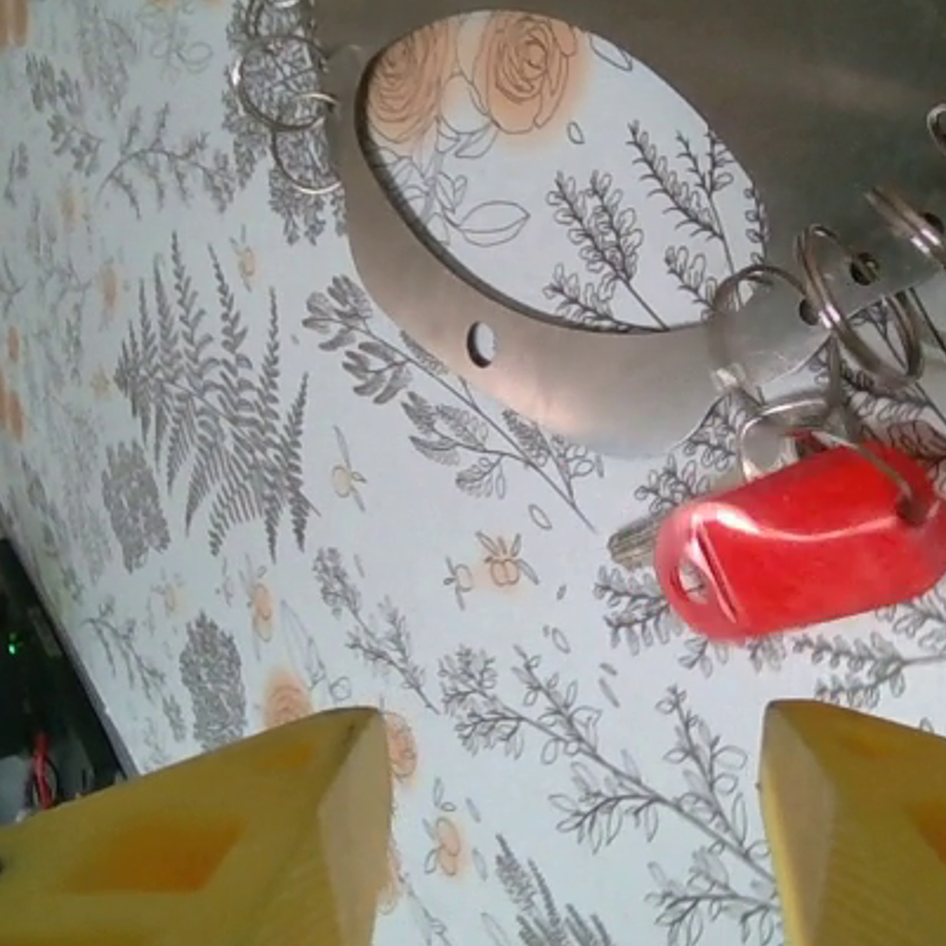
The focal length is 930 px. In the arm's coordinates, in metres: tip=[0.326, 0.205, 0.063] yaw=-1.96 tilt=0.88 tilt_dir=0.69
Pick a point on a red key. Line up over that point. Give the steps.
Red key: at (805, 539)
Spot straight below the gripper: (828, 636)
Error right in the picture ~ 0.001 m
Error up in the picture ~ 0.014 m
Picture right, in the arm's axes = (cos(yaw), sin(yaw)) = (cos(-1.96), sin(-1.96)) = (-0.379, -0.925)
Picture up, in the arm's axes = (-sin(yaw), cos(yaw)) = (0.925, -0.379)
Move = error right * picture right + error up * picture up = 0.001 * (-0.379, -0.925) + 0.014 * (0.925, -0.379) = (0.013, -0.006) m
Goal = tip + move = (0.326, 0.205) + (0.013, -0.006) = (0.339, 0.199) m
Length of the move = sqrt(0.013**2 + (-0.006)**2) = 0.014 m
Lined up to begin with (within 0.02 m)? 0.014 < 0.02, so yes
